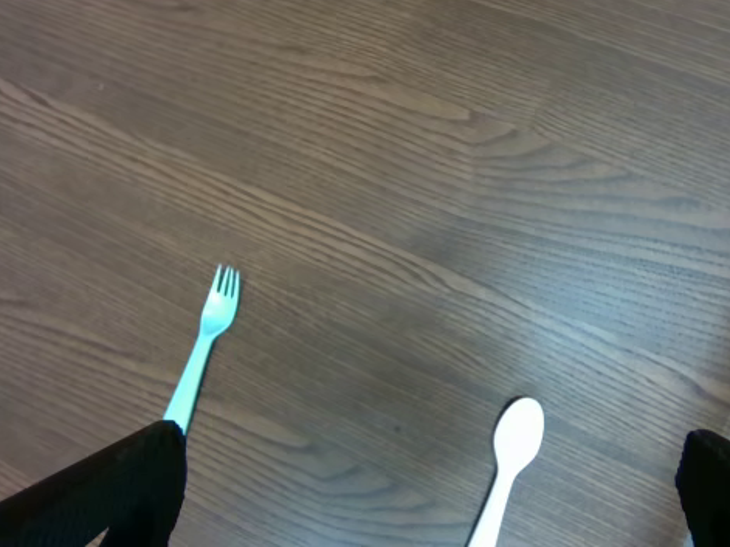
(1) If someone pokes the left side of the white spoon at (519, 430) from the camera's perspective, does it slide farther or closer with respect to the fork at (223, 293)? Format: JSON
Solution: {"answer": "farther"}
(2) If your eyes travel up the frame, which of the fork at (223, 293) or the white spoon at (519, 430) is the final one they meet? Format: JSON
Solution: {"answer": "the fork"}
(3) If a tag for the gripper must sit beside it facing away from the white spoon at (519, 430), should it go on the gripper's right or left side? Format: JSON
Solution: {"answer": "left"}
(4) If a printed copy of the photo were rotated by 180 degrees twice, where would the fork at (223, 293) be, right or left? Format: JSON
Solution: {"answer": "left"}
